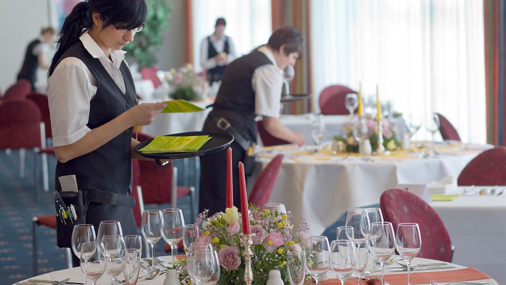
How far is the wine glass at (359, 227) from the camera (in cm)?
438.1
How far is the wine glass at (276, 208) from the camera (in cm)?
430.7
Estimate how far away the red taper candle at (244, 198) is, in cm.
389.1
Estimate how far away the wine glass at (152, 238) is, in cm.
442.5
